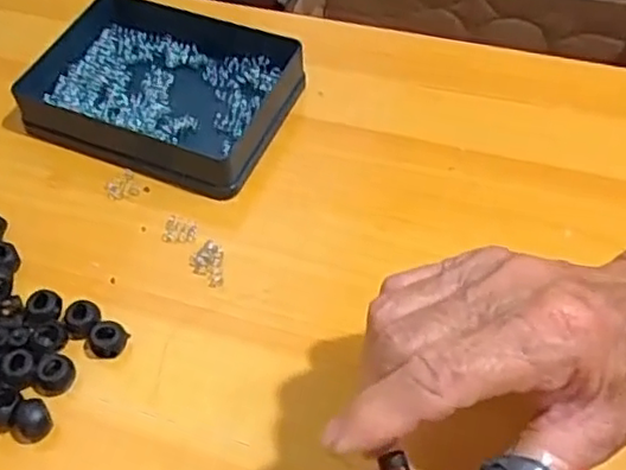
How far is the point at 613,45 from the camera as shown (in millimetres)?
934

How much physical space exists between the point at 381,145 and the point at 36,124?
20.7 cm

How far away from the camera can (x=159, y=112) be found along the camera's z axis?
0.427 m

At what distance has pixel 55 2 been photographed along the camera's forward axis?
1.664 feet

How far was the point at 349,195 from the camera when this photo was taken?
0.402m

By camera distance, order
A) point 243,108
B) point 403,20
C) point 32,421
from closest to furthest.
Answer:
point 32,421 < point 243,108 < point 403,20

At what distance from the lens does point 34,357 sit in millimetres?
333

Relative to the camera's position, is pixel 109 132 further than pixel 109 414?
Yes

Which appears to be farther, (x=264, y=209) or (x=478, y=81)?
(x=478, y=81)

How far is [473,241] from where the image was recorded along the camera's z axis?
0.386 meters

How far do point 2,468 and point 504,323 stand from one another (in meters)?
0.228

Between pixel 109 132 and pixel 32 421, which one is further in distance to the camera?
pixel 109 132

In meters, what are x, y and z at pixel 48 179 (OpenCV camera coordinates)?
(-0.156, -0.032, 0.411)

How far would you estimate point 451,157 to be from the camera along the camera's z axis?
0.417m

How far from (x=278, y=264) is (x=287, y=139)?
9.2 centimetres

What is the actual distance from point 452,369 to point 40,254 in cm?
24.5

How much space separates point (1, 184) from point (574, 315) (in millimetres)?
324

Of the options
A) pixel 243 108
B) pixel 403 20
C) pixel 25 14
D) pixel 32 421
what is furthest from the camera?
pixel 403 20

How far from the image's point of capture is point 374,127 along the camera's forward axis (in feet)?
1.414

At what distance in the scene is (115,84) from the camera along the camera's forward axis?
1.461ft

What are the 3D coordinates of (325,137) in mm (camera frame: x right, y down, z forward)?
(7, -58, 426)

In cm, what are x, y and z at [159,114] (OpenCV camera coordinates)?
(-9.3, -7.3, 42.5)

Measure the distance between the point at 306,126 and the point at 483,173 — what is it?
10.8cm
